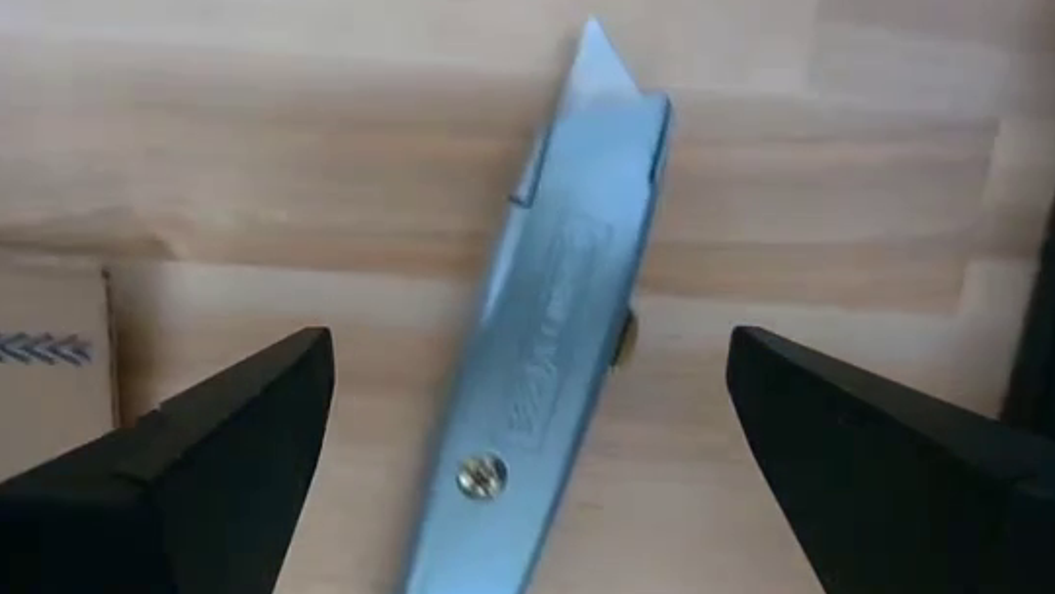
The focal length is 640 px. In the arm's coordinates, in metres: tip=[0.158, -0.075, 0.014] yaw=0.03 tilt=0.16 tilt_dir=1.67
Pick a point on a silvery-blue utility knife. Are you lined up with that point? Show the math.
Silvery-blue utility knife: pixel (536, 356)
Where the gripper would land: (531, 324)
Gap right in the image ≈ 0.002 m
Gap up in the image ≈ -0.007 m
Image right, in the arm's axes = (cos(yaw), sin(yaw)) = (cos(0.03), sin(0.03)) = (1.000, 0.030)
Image up, in the arm's axes = (-sin(yaw), cos(yaw)) = (-0.030, 1.000)
Move = gap right × image right + gap up × image up = 0.002 × (1.000, 0.030) + (-0.007) × (-0.030, 1.000) = (0.002, -0.007) m
New position = tip + move = (0.158, -0.075) + (0.002, -0.007) = (0.160, -0.082) m
Length of the move = √(0.002² + (-0.007)²) = 0.007 m
Lined up (within 0.02 m)? 0.007 < 0.02, so yes
